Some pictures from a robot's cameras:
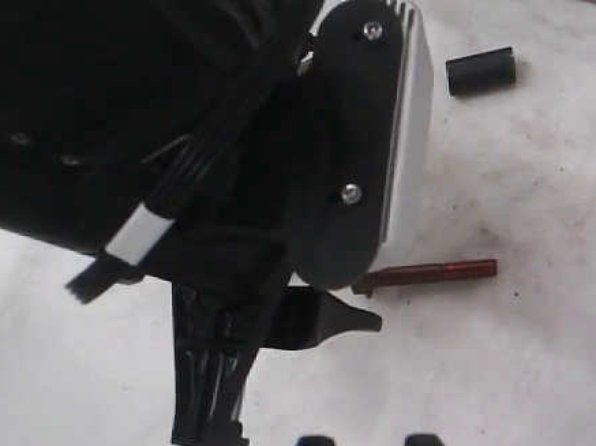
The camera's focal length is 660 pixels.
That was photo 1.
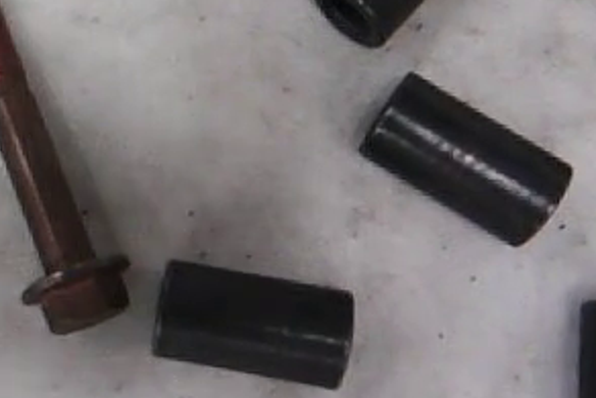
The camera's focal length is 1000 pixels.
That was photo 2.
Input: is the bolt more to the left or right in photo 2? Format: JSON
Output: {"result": "left"}
